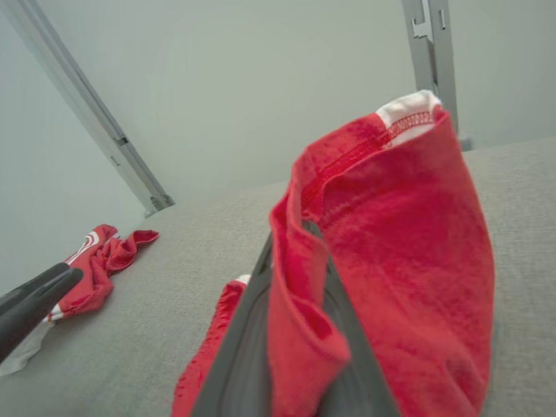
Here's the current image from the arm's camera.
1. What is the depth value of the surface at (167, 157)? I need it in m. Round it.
approx. 1.04 metres
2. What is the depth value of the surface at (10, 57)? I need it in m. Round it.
approx. 0.74 metres
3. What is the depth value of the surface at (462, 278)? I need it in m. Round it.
approx. 0.14 metres
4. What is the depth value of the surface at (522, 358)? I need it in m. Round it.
approx. 0.15 metres
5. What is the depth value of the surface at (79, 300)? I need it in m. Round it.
approx. 0.36 metres
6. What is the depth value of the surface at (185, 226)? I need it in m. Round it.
approx. 0.48 metres
